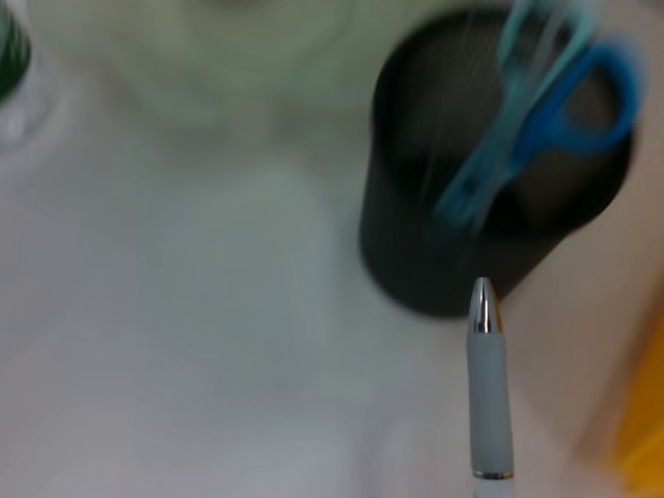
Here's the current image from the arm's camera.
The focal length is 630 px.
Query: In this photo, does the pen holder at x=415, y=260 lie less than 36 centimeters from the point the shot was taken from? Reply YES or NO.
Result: YES.
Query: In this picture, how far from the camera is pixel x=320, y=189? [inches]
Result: 12.6 inches.
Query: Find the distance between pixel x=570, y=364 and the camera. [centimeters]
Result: 29.5 centimeters.
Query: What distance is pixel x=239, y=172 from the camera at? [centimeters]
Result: 32.2 centimeters.
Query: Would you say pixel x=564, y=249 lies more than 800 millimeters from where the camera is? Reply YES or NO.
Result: NO.
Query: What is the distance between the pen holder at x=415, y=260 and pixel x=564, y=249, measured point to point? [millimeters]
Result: 100 millimeters.
